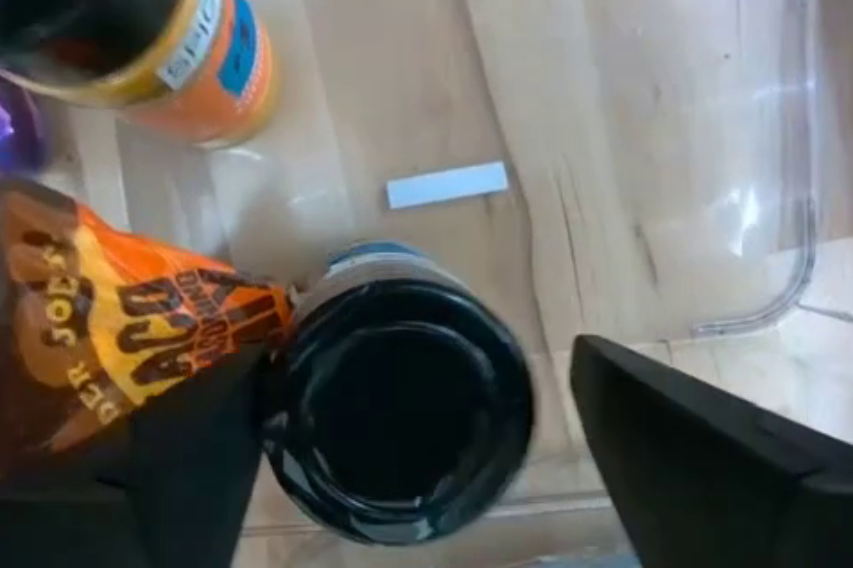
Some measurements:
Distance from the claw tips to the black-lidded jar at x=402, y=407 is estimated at 19 mm.
